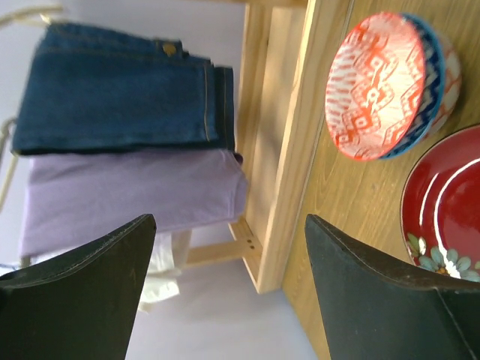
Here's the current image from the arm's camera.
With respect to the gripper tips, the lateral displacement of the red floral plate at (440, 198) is 7 inches to the right.
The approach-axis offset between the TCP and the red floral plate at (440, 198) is 3 inches.
